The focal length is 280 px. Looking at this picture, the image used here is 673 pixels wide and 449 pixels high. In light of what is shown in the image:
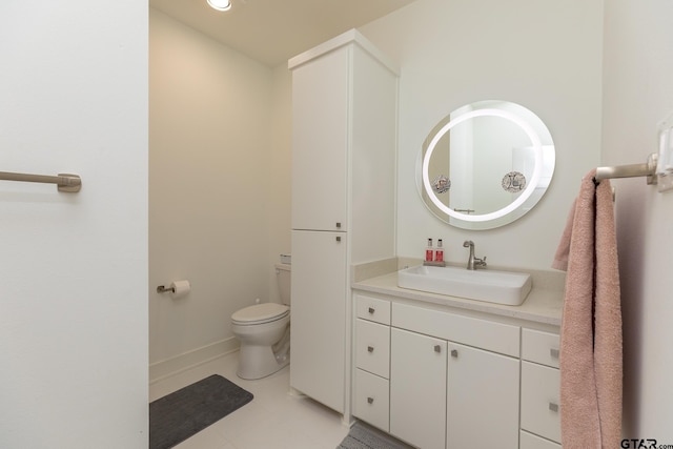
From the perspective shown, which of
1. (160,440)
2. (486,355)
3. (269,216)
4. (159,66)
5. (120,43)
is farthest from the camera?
(269,216)

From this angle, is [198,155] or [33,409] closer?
[33,409]

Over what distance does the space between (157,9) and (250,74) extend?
32.7 inches

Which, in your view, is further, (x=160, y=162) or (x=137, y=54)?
(x=160, y=162)

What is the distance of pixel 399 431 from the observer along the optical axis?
4.93 ft

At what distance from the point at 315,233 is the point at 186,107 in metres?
1.55

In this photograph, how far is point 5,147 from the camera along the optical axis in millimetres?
710

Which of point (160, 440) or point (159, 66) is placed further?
point (159, 66)

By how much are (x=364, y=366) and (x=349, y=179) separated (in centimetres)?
111

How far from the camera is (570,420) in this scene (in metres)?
0.64

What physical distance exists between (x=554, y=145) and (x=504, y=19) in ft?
2.69

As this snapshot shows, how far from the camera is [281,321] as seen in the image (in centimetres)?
226

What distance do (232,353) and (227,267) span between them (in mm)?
806

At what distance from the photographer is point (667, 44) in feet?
1.48

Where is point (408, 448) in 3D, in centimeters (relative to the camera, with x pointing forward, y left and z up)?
(153, -39, -122)

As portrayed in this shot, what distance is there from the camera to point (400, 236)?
2.08 m

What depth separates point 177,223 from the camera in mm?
2264

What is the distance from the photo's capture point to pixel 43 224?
2.50 ft

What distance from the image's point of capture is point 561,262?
1000mm

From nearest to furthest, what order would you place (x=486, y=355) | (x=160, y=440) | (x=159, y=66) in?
(x=486, y=355) < (x=160, y=440) < (x=159, y=66)

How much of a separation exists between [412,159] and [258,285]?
192 centimetres

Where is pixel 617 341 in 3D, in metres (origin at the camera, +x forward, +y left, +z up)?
(0.57, -0.57, -0.24)

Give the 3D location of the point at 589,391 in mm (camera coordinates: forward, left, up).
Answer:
(623, -560, -370)
